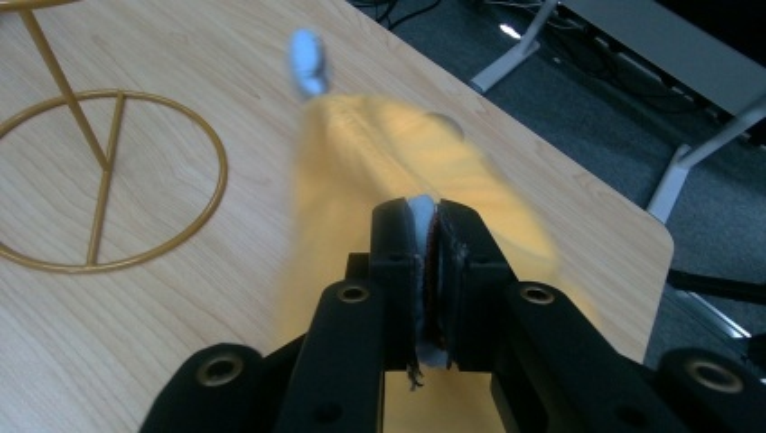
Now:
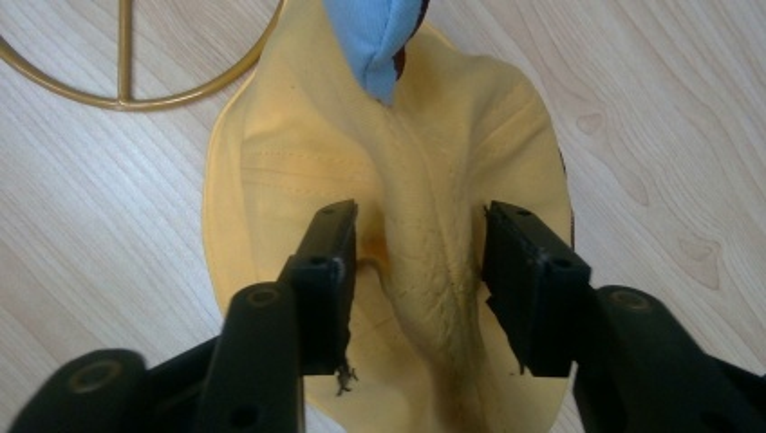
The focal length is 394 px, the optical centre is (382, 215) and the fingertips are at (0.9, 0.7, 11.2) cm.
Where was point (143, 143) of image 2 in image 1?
[101, 296]
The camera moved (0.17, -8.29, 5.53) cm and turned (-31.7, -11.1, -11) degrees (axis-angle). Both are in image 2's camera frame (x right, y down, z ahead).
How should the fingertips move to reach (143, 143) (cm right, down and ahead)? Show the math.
Match in image 1: (101, 296)
Lens distortion: small
Without the rotation = (101, 296) rotated by (31.7, 11.1, 11) degrees = (199, 27)
Parallax in y = 27 − 143 = -116 px
Pixels from centre = 27 − 215 = -188 px
Depth = (focal length × move down − pixels from centre × move ahead) / parallax = (394 × (-8.29) − (-188) × 5.53) / (-116) = (-3266.26 − (-1039.64)) / (-116) = -2226.62 / (-116) = 19.2 cm
Right of the camera = (x − centre x) × depth / focal length = (143 − 382) × 19.2 / 394 = -11.6 cm
Down from the camera = (y − centre y) × depth / focal length = (143 − 215) × 19.2 / 394 = -3.5 cm
Offset = (right, down, depth) − fingertips = (-11.6, -3.5, 19.2) − (0.9, 0.7, 11.2) = (-12.5, -4.2, 8.0) cm
If I closed now, would that point be between the fingertips? no
